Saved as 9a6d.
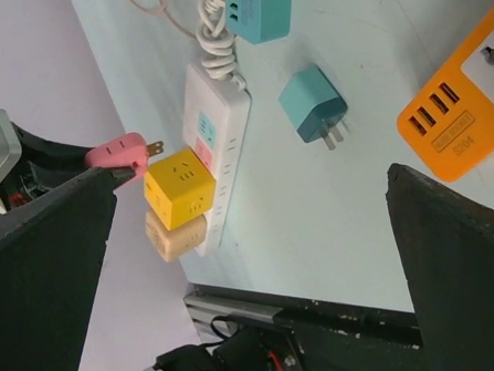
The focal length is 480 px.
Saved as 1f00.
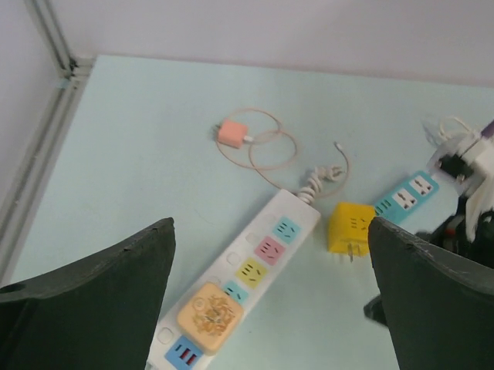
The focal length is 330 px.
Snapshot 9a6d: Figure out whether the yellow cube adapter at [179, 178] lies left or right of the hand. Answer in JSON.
{"answer": "left"}
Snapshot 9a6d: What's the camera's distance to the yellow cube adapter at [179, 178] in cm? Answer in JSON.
{"answer_cm": 52.8}
